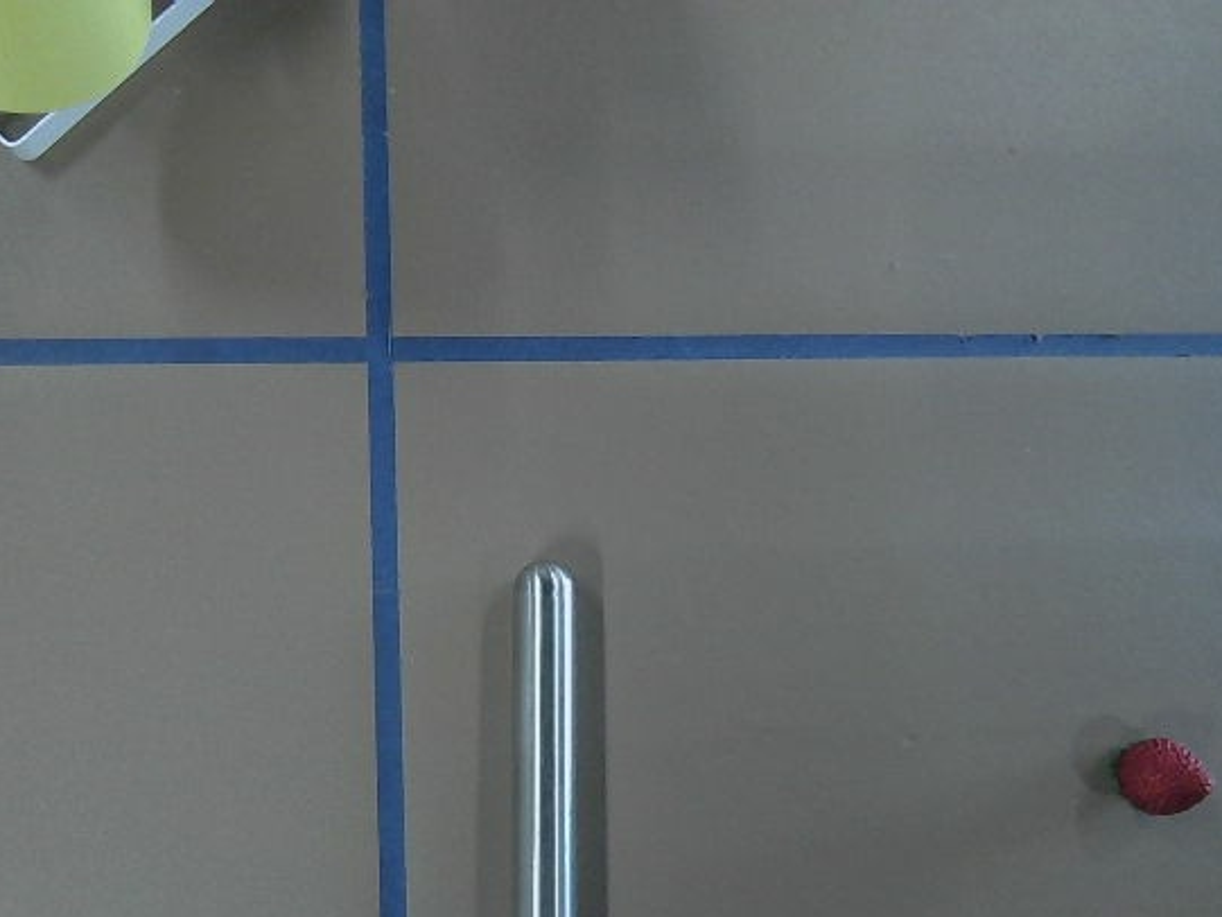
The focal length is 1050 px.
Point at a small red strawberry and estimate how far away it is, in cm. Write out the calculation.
Location: (1166, 780)
Opposite edges: (1134, 804), (1188, 750)
Size in pixels = √((1188 - 1134)² + (804 - 750)²) = 76 px
Real size ≈ 3.0 cm
Distance from the camera = focal length · real size / size in pixels = 1050 · 3.0 / 76 = 41.4 cm
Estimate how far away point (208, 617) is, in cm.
39.4
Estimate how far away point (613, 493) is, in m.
0.411
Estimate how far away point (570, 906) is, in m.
0.392
